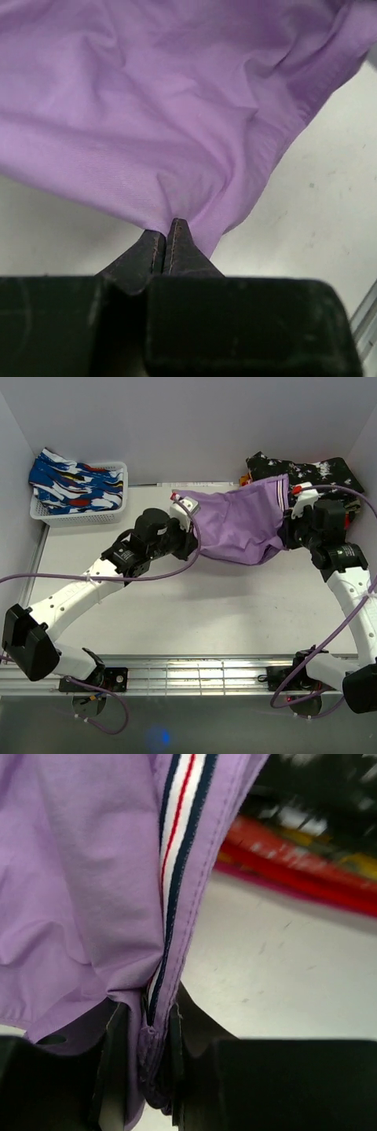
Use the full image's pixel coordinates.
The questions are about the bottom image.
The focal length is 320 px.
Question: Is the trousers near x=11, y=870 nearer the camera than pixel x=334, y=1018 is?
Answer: Yes

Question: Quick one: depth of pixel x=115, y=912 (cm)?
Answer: 12 cm

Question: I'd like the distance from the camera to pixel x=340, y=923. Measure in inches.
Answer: 17 in

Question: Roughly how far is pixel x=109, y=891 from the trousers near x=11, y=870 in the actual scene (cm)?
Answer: 12 cm

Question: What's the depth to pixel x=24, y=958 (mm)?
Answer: 190 mm

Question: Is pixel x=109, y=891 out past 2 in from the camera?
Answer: Yes

